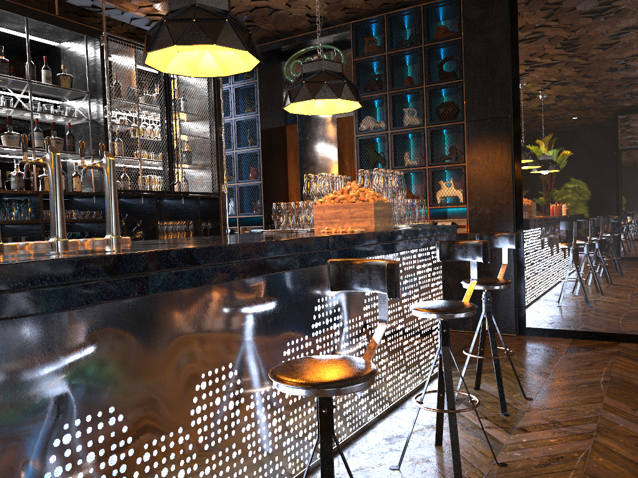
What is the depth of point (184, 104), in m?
6.36
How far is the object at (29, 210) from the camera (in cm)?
452.5
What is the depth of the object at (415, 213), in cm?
434.6
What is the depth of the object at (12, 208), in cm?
440.8
